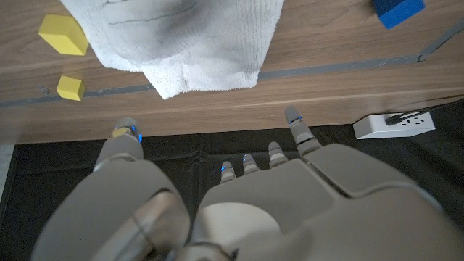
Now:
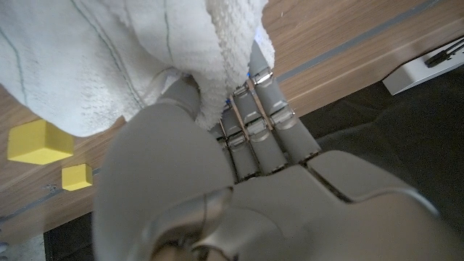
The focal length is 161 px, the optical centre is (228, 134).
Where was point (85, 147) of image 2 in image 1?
[87, 64]
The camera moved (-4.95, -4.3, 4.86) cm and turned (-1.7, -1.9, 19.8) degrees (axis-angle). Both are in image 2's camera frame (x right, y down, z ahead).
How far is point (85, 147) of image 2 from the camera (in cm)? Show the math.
In image 1: (87, 64)
Lens distortion: small, but non-square pixels can throw off triangulation
Depth by eye ≈ 19.7 cm
